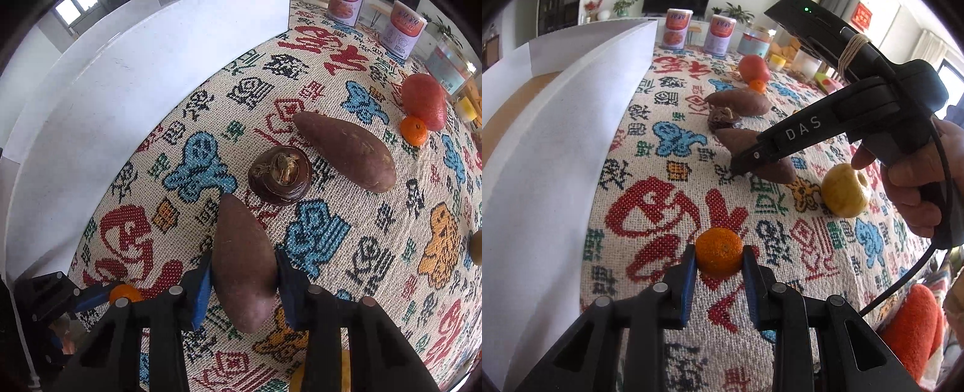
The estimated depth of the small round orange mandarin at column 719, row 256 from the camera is 10.2 cm.
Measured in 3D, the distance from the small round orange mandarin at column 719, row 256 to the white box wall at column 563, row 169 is 10.1 cm.
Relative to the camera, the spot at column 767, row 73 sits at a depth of 31.5 cm.
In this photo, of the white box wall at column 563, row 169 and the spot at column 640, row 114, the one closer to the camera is the white box wall at column 563, row 169.
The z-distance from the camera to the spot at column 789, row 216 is 18.5 cm.
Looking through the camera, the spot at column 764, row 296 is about 7.1 cm away.
